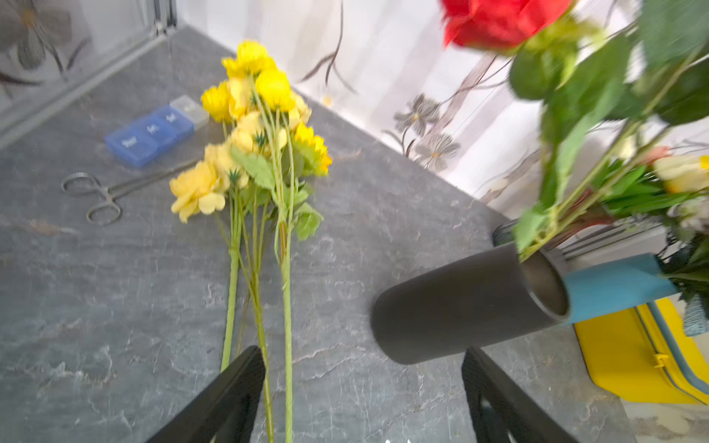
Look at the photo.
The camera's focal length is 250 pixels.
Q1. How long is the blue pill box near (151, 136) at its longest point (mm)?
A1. 115 mm

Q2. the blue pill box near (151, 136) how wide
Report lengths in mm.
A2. 46 mm

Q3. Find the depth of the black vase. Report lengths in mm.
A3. 211 mm

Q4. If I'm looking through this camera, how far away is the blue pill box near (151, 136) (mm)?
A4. 290 mm

